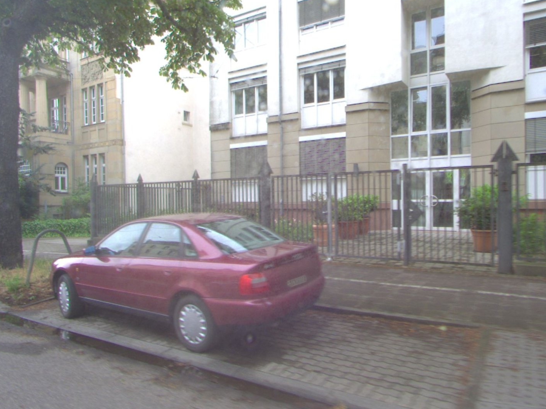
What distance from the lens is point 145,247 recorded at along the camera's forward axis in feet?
15.7

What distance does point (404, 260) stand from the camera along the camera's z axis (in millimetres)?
7864

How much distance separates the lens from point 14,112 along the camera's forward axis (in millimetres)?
8584

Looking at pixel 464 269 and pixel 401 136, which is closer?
pixel 464 269

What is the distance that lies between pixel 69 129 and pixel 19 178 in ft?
63.1

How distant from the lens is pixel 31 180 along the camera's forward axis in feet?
70.4

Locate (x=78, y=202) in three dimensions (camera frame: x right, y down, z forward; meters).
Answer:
(-10.97, -0.08, 22.57)

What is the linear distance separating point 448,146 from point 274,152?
24.4ft

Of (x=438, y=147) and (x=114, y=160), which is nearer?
(x=438, y=147)

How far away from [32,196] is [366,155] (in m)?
20.3

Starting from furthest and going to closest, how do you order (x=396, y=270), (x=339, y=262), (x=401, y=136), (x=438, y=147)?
(x=438, y=147), (x=401, y=136), (x=339, y=262), (x=396, y=270)

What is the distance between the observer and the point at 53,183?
24.5 metres

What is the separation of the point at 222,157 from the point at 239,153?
0.97 metres

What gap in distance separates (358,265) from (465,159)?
7346 millimetres

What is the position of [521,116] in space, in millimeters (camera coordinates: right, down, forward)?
(7778, -2644, 11213)

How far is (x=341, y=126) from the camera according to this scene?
1478 cm

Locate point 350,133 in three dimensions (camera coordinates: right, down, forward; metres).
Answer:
(3.04, -2.66, 14.54)

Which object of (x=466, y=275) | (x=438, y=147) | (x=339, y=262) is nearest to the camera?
(x=466, y=275)

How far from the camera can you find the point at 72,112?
25582 mm

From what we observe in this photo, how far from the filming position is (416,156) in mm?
14476

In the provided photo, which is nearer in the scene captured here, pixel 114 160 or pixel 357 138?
pixel 357 138

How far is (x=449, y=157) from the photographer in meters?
13.0

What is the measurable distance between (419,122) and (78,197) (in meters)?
18.7
